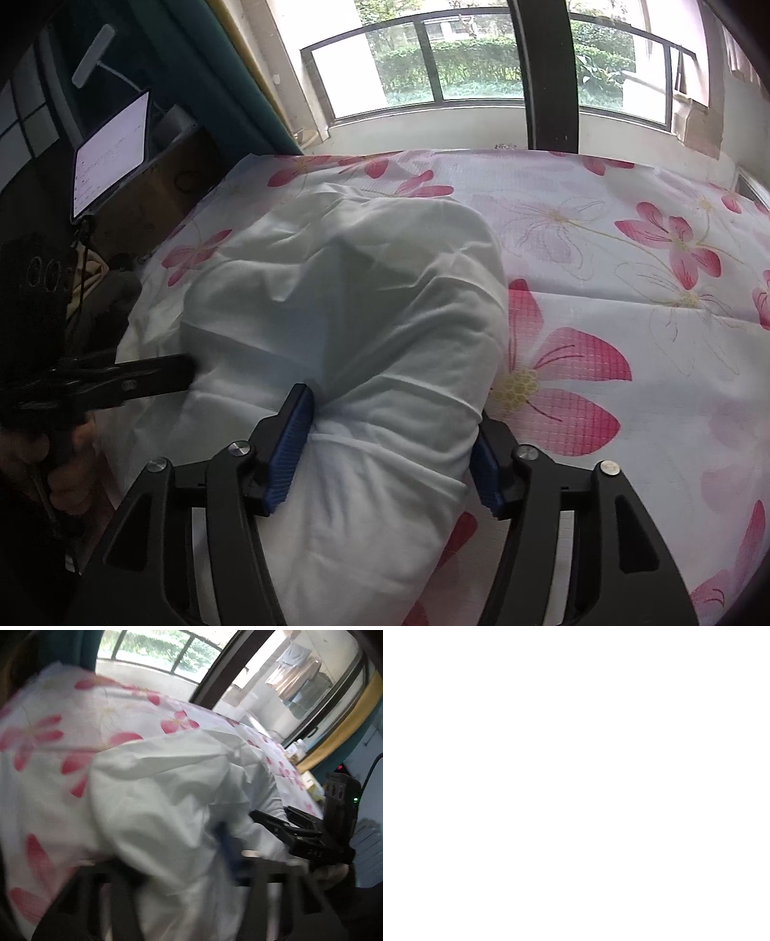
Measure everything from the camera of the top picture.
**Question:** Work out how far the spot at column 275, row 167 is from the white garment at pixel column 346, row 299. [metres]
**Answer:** Approx. 0.372 metres.

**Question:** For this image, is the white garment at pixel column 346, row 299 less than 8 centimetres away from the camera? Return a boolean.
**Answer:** False

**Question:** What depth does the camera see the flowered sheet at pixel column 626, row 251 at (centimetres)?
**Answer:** Approx. 14.6 centimetres.

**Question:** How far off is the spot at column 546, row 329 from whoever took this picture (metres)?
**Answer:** Approx. 0.133 metres.

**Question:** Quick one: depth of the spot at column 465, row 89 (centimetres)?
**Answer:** Approx. 129.7 centimetres.

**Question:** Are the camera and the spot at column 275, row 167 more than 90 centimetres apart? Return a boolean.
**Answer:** False

